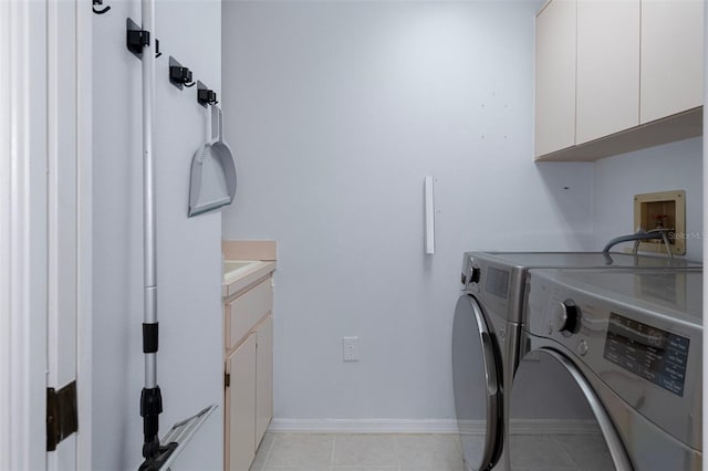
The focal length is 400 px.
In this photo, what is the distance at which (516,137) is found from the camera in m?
1.99

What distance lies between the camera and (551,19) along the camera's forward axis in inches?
70.6

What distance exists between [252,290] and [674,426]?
1.34 metres

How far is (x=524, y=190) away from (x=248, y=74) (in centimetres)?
150

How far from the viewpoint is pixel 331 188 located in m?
2.01

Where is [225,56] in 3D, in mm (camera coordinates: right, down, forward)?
(-646, -895, 2014)

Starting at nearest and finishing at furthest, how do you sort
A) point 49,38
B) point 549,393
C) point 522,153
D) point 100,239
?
point 49,38
point 100,239
point 549,393
point 522,153

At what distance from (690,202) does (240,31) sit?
204cm

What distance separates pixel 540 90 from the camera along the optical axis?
6.24 feet

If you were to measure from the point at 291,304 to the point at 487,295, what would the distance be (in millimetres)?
1026

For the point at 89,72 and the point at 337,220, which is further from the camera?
the point at 337,220

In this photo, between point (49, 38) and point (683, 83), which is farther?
point (683, 83)

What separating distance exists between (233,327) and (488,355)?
2.69ft

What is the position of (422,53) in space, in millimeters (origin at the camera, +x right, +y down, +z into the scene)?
(337, -901, 1989)

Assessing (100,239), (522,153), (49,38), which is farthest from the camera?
(522,153)

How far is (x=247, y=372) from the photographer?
150 centimetres

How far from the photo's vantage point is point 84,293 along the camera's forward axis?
539 millimetres

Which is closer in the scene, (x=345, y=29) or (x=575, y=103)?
(x=575, y=103)

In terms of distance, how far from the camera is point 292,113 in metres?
2.01

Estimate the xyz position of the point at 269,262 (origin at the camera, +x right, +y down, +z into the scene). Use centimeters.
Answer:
(-41, 13, 194)

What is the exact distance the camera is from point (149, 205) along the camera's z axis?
2.31ft

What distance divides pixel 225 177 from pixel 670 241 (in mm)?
1566

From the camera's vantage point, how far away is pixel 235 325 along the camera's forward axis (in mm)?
1340
